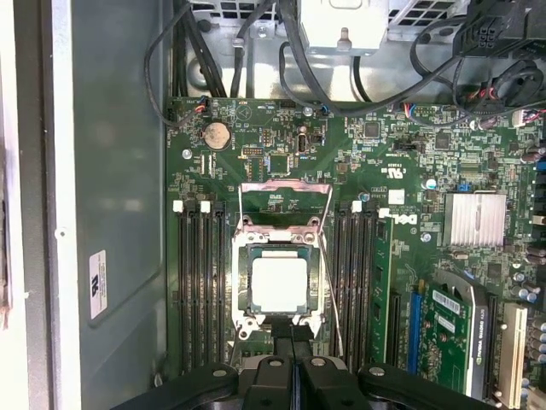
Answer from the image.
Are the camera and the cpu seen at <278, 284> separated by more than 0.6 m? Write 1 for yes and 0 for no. 0
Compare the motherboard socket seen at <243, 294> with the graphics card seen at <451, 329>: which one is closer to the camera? The nearer one is the graphics card.
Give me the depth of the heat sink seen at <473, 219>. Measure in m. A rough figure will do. Estimated at 0.27 m.
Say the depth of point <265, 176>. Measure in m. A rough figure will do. That's 0.27 m.
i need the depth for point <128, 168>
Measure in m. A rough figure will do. Approximately 0.20 m.
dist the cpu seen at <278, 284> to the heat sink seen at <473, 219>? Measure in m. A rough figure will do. They're about 0.17 m apart.
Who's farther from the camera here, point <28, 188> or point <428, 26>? It would be point <428, 26>.
